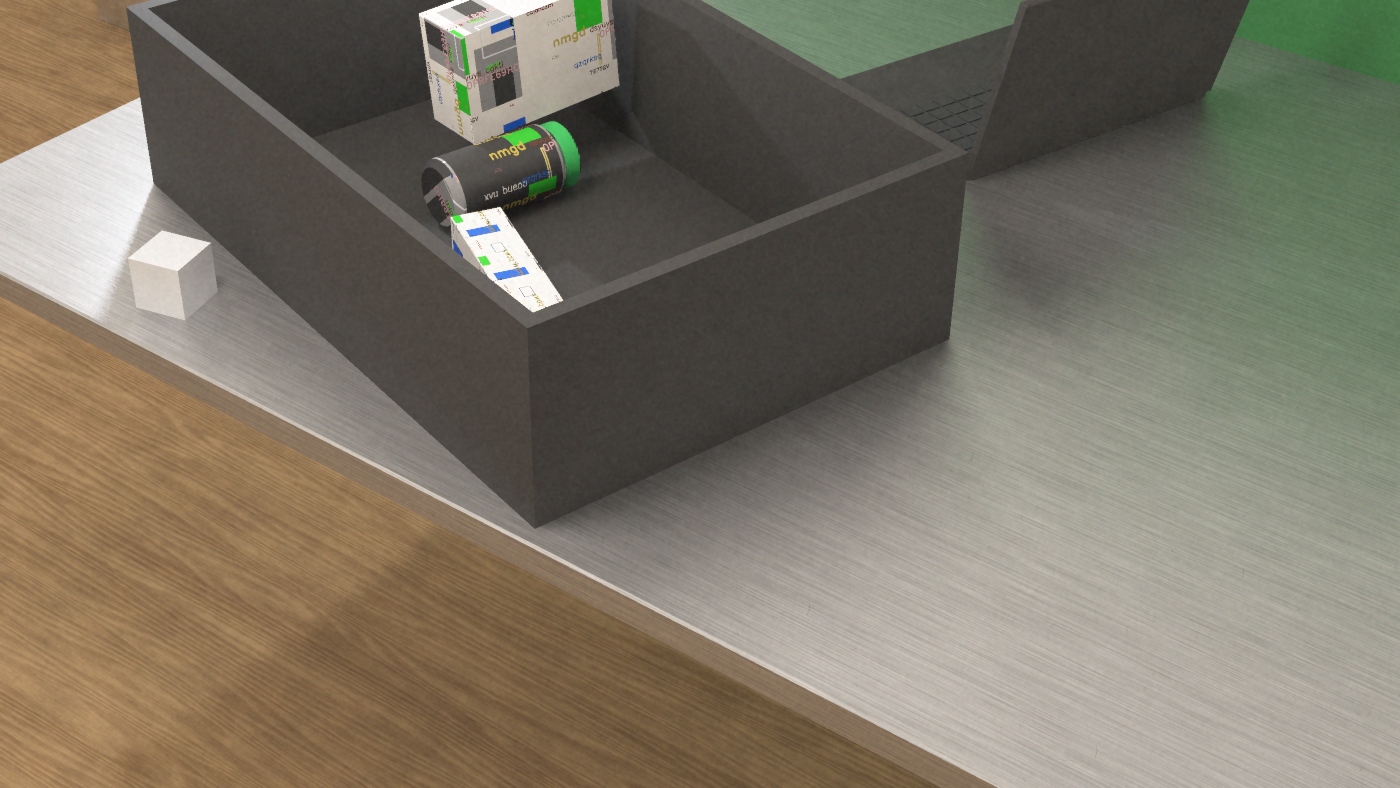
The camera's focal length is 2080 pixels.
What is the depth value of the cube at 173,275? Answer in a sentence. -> The camera sees the cube at 173,275 at a depth of 164 centimetres.
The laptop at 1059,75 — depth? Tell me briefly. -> The laptop at 1059,75 is at a depth of 183 centimetres.
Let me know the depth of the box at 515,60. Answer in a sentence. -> Measured from the camera, the box at 515,60 is 176 centimetres away.
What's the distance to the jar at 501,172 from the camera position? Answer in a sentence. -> Along the camera's viewing axis, the jar at 501,172 is 176 centimetres out.
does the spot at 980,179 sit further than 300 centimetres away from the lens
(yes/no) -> no
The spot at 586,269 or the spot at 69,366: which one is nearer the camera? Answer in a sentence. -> In this photo, of the spot at 586,269 and the spot at 69,366, the one closer to the camera is the spot at 586,269.
